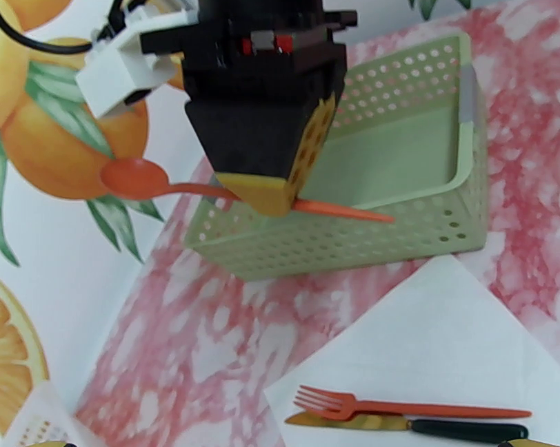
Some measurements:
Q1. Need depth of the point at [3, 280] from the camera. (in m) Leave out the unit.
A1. 0.55

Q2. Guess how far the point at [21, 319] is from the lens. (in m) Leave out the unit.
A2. 0.57

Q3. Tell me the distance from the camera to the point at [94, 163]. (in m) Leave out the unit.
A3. 0.68

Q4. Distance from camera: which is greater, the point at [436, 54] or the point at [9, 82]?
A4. point at [9, 82]

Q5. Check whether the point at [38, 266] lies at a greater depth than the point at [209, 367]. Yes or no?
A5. Yes

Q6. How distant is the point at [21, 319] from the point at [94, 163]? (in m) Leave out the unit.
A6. 0.26

